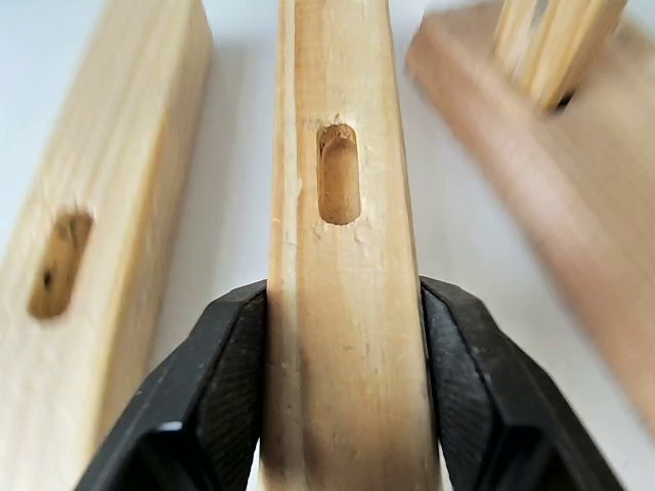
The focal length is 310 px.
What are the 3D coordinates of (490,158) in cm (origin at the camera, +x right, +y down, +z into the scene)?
(7.4, -5.3, 15.2)

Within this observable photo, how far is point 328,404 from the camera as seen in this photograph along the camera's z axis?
7.3cm

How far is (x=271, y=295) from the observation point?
3.26 inches

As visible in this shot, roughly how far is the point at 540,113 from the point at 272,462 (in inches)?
6.58

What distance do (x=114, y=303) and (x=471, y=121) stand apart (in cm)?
17.3

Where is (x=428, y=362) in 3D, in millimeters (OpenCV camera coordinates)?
(22, 24, 77)

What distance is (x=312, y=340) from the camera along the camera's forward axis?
0.078m

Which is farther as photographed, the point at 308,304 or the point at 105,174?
the point at 105,174

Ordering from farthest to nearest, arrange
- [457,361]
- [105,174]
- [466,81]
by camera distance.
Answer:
[466,81], [105,174], [457,361]

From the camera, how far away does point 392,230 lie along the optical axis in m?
0.087

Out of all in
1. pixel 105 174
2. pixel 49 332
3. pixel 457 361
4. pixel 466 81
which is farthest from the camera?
pixel 466 81

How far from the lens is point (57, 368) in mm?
92

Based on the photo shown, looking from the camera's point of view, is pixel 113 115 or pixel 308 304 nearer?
pixel 308 304

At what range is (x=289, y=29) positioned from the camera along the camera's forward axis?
115mm

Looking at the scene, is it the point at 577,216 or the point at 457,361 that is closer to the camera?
the point at 457,361

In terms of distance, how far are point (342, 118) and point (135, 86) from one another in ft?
0.333

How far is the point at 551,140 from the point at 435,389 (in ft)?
0.396

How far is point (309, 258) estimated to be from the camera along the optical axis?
0.281 ft

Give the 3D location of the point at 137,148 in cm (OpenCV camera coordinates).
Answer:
(-8.0, -4.7, 12.4)

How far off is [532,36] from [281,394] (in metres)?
0.171

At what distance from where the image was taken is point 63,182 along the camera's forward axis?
0.381 ft

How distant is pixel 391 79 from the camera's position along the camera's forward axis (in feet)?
0.349

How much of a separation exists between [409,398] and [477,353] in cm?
2.2
